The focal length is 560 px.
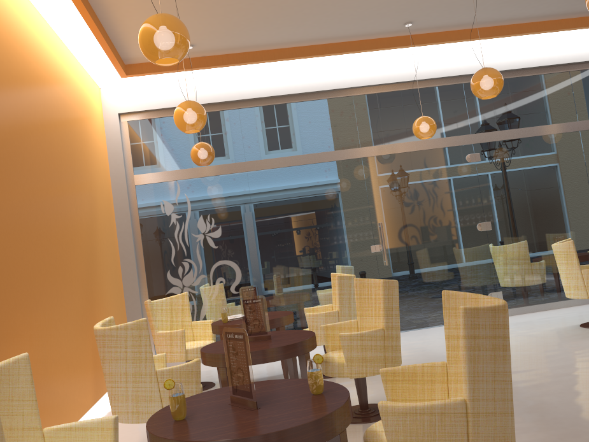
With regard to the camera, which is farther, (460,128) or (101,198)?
(460,128)

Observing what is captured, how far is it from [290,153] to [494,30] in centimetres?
326

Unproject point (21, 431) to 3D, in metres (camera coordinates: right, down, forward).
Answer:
(-1.17, 0.90, 2.41)

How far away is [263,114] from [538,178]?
407cm

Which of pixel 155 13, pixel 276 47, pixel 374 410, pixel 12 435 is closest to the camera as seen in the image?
pixel 12 435

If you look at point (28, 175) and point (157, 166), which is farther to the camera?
point (157, 166)

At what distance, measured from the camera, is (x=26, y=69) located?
185 inches

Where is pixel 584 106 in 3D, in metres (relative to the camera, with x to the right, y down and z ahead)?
(4.27, -1.68, 8.40)

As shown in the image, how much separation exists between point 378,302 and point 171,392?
2591 mm

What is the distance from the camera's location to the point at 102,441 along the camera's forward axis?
253 centimetres

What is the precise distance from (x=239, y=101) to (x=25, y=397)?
235 inches

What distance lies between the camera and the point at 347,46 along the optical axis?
24.8ft

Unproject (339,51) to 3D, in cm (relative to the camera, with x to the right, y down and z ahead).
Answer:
(60, -226, 754)

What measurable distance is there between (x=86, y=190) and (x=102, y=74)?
178cm

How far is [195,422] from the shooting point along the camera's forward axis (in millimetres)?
2272

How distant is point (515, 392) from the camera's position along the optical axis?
442cm

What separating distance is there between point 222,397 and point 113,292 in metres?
4.62

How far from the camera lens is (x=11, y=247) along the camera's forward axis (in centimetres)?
392

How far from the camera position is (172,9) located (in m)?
5.90

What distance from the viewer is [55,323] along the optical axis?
4630 mm

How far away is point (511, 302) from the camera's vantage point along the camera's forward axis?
26.5ft

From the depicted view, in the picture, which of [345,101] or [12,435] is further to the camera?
[345,101]

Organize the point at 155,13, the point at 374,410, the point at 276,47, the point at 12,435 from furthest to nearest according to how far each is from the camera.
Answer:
the point at 276,47
the point at 155,13
the point at 374,410
the point at 12,435
